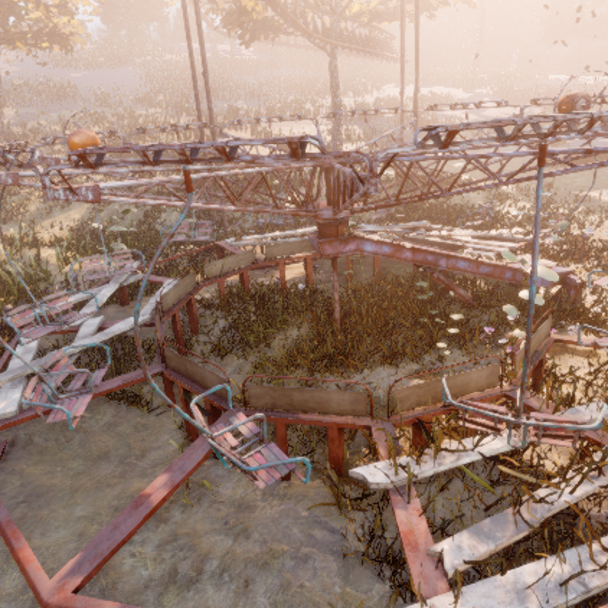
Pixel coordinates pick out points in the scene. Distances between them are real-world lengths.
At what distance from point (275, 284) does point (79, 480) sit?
242 inches

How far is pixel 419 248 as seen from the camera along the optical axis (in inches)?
334

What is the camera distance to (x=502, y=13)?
73.8m

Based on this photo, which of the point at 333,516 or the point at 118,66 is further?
the point at 118,66

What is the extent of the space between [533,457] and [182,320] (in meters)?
7.48

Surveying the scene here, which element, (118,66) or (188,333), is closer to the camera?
(188,333)

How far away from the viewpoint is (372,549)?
4.83 m

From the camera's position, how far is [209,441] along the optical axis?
13.1ft

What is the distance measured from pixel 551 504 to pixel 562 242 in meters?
9.55

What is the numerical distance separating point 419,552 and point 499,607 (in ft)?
2.29

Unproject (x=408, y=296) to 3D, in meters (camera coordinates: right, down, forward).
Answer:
(2.37, -0.21, 10.48)

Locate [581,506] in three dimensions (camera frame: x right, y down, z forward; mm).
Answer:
(3070, 2224, 5264)

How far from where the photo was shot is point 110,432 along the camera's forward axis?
772cm

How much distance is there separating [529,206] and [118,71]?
53830mm

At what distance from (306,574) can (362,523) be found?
786mm

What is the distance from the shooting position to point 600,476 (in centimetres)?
448

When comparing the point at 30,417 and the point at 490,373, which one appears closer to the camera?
the point at 490,373

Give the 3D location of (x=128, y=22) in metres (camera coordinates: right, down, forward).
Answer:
(-22.35, -36.03, 56.65)

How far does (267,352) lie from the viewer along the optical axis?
9.16m

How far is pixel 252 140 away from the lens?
3141 millimetres

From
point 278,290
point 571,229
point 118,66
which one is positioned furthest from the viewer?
point 118,66

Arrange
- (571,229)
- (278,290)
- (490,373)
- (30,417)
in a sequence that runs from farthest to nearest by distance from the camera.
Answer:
(571,229) → (278,290) → (30,417) → (490,373)

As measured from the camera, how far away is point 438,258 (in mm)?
8744
